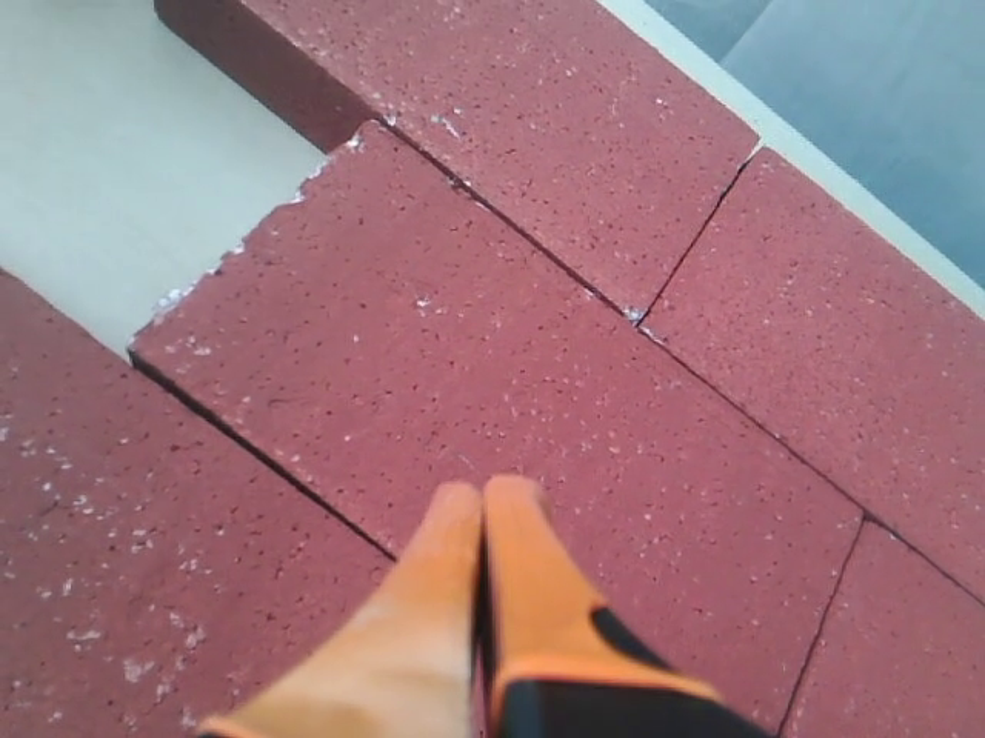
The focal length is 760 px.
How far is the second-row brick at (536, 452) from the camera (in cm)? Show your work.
Physical size ≈ 23.1 cm
Edge pixels: (246, 236), (803, 652)
Size in pixels = √((803 - 246)² + (652 - 236)²) = 695 px
Depth = focal length · physical size / size in pixels = 760 · 23.1 / 695 = 25.3 cm
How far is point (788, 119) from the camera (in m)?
0.460
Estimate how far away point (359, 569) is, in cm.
22.3
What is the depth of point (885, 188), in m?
0.456
